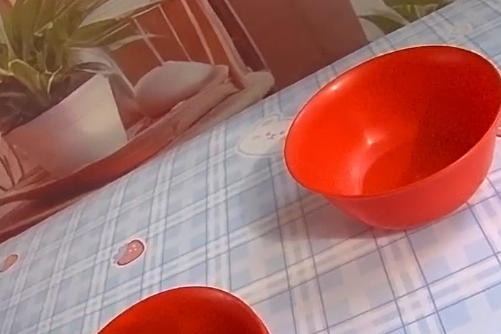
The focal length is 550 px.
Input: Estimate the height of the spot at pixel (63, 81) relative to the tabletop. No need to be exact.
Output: 79 mm
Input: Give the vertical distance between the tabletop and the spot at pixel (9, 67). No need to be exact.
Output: 129 mm
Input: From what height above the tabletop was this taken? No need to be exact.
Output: 204 mm
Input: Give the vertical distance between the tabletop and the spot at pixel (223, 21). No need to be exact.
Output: 37 mm
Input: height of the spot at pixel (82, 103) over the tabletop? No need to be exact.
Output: 46 mm
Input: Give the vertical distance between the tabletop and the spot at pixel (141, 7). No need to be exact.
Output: 98 mm
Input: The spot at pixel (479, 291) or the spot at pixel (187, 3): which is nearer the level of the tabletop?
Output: the spot at pixel (479, 291)
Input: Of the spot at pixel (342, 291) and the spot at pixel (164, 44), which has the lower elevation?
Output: the spot at pixel (342, 291)
